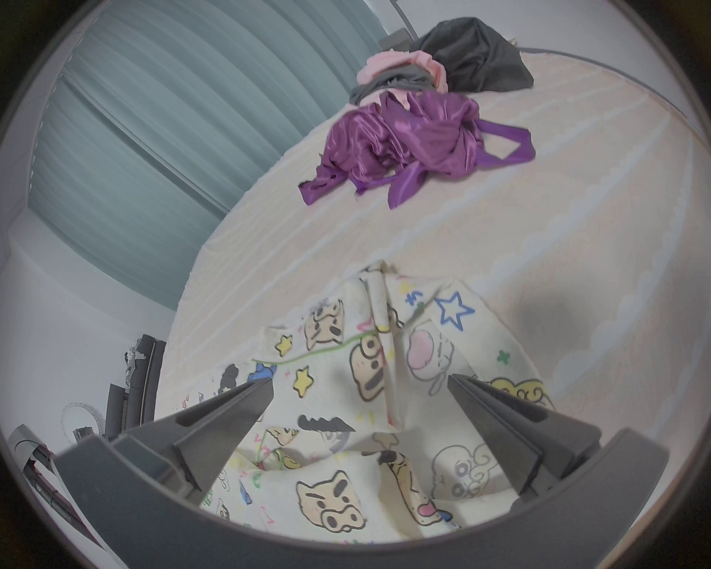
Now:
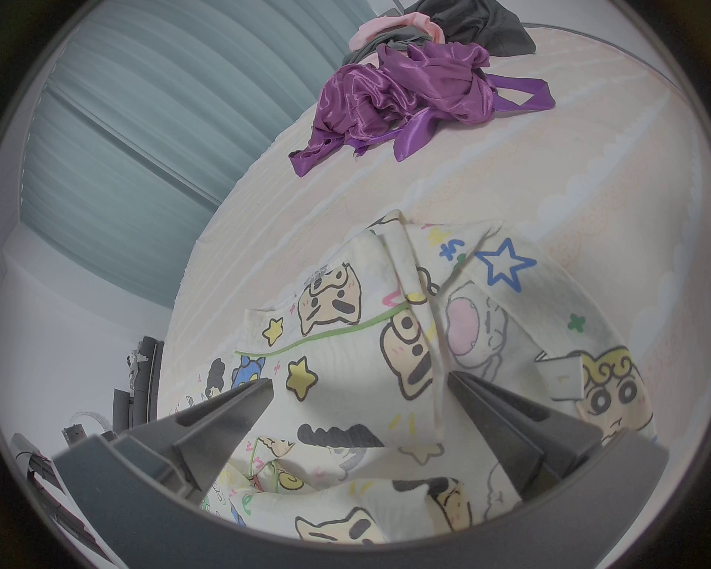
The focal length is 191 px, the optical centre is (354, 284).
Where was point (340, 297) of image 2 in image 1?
[334, 324]
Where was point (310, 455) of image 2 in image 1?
[307, 441]
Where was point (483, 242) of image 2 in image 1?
[439, 293]
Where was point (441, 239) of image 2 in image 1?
[407, 290]
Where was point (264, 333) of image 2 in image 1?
[277, 346]
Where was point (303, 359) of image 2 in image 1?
[307, 367]
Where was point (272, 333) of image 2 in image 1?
[283, 346]
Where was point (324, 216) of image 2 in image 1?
[327, 250]
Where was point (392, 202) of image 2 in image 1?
[381, 246]
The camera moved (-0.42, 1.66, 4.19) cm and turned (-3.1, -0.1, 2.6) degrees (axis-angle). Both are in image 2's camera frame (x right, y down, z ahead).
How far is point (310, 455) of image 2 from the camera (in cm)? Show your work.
In image 1: (307, 441)
Lens distortion: too large to triangulate
Estimated depth ≈ 9.4 cm
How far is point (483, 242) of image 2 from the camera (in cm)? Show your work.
In image 1: (439, 293)
Lens distortion: too large to triangulate
Estimated depth ≈ 8.2 cm
